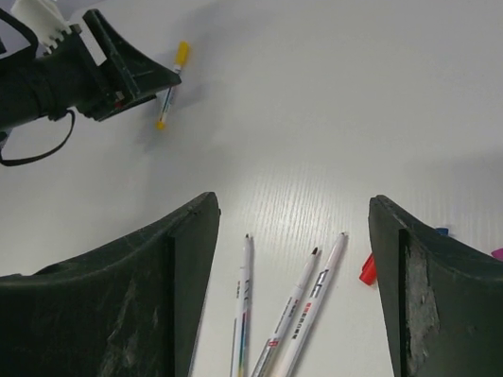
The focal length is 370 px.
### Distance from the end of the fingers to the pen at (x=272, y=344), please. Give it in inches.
approximately 7.9 inches

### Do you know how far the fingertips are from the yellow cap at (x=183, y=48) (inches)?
approximately 17.6 inches

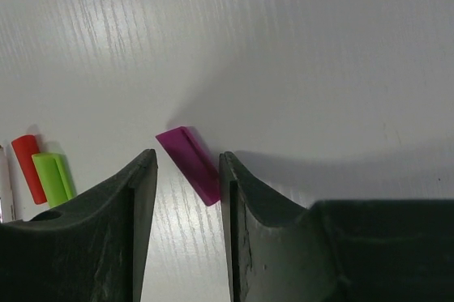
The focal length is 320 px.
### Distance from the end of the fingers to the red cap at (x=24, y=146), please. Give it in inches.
approximately 4.1 inches

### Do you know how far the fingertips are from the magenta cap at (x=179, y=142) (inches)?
approximately 0.4 inches

